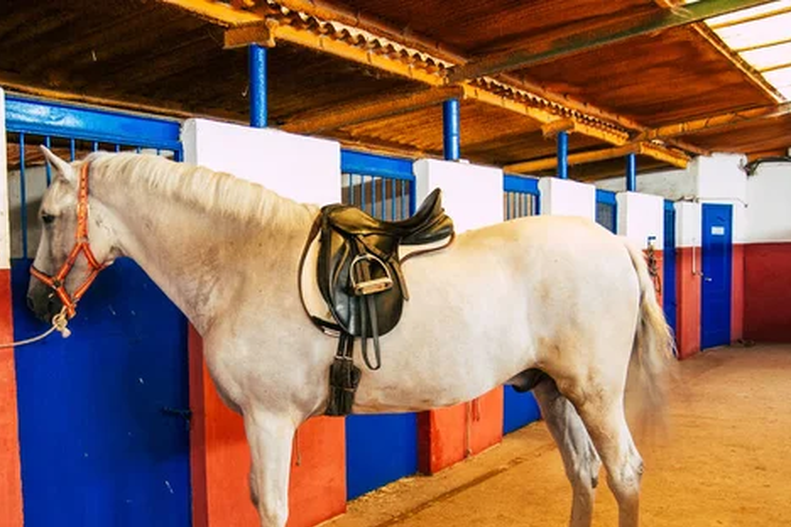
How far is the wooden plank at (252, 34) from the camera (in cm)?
341.7
